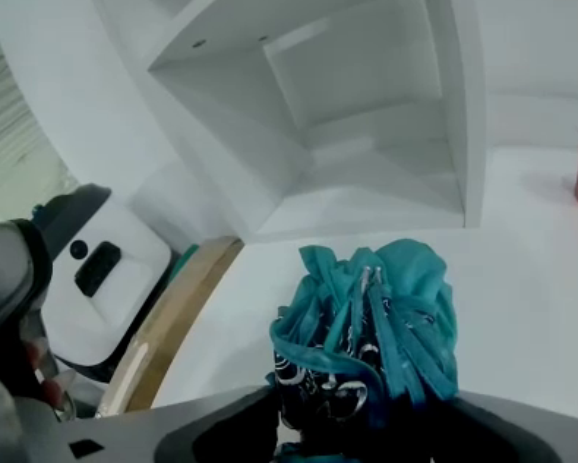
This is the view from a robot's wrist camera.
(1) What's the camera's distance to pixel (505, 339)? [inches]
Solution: roughly 3.5 in
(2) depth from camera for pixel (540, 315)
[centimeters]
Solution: roughly 8.4 cm
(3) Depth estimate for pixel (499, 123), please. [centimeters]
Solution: roughly 24.6 cm
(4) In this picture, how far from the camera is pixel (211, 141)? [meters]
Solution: roughly 0.282 m
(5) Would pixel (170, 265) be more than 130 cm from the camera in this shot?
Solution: nope
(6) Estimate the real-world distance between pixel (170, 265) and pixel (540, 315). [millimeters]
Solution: roughly 969 mm
